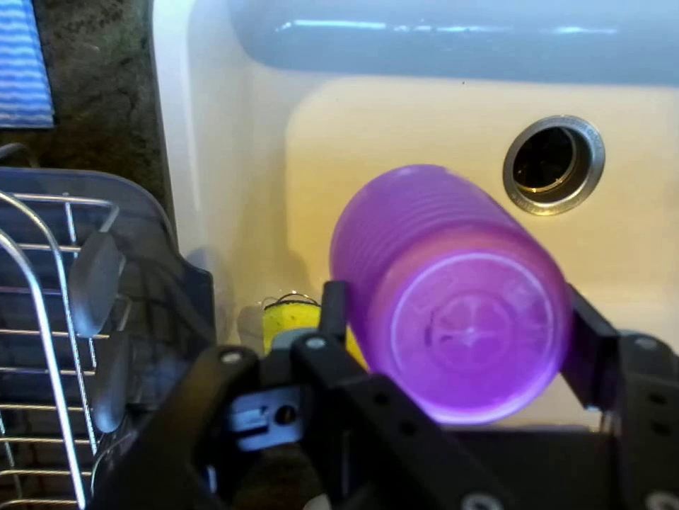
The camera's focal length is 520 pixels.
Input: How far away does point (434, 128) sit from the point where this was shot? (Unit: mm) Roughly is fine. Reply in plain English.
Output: The z-distance from the camera to point (434, 128) is 553 mm.
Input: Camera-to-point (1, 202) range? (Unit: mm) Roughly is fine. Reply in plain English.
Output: The depth of point (1, 202) is 302 mm.
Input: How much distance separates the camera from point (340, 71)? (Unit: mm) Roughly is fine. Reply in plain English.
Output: From the viewpoint of this photo, point (340, 71) is 517 mm away.
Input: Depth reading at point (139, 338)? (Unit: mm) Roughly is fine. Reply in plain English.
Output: The z-distance from the camera to point (139, 338) is 368 mm.
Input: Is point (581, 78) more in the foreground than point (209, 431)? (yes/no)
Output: No
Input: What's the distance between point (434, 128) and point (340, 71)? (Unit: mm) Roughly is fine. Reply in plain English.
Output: The straight-line distance between point (434, 128) and point (340, 71) is 117 mm.
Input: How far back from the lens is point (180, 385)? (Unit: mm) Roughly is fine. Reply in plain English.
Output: From where the picture was taken, point (180, 385) is about 106 mm away.
